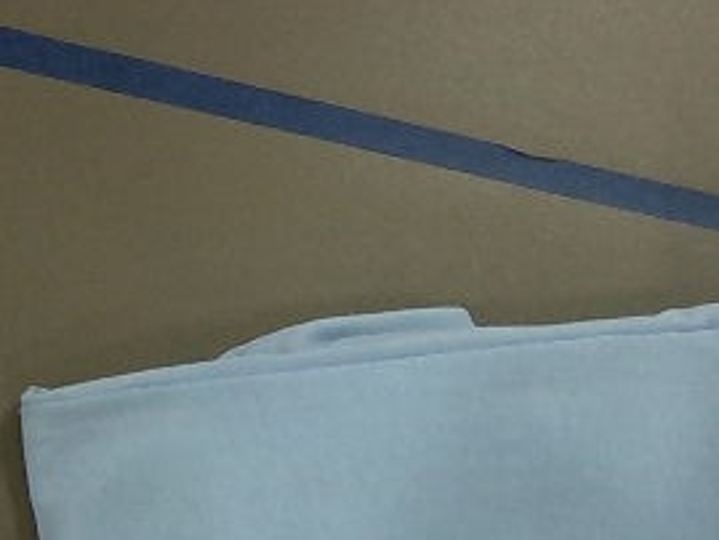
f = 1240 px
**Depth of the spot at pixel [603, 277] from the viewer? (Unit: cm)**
31.9 centimetres.

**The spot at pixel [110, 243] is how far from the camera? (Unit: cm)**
28.6 centimetres.

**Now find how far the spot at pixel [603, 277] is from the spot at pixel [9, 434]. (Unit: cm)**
15.2 centimetres.

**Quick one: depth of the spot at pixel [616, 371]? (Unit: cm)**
30.0 centimetres.

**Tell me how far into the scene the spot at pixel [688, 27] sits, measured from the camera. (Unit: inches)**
13.9 inches.

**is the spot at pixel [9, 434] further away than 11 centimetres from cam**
Yes.

